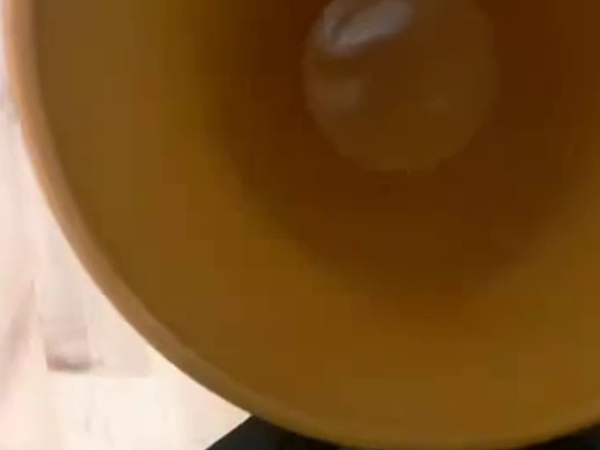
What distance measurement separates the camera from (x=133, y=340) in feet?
0.688

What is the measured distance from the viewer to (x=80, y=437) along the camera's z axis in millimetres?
224

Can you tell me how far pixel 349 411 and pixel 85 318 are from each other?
0.548 feet

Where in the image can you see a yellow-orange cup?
(404, 195)

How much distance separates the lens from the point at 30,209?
0.201m

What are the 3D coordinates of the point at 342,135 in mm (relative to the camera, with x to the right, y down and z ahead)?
(12, -25, 156)

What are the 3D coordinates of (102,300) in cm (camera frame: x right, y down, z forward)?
(-7.0, 2.8, 20.7)

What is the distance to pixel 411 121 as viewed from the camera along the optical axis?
15.3cm

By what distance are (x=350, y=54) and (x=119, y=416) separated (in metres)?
0.160

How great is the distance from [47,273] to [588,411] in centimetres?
19.2

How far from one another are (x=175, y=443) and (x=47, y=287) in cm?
7.6

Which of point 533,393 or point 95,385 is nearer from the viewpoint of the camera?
point 533,393

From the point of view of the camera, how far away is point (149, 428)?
21.9 centimetres

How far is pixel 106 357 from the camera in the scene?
21.3 centimetres

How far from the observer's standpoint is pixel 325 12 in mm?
150

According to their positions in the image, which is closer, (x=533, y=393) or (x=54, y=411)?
(x=533, y=393)

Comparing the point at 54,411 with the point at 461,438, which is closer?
the point at 461,438

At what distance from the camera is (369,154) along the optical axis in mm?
156
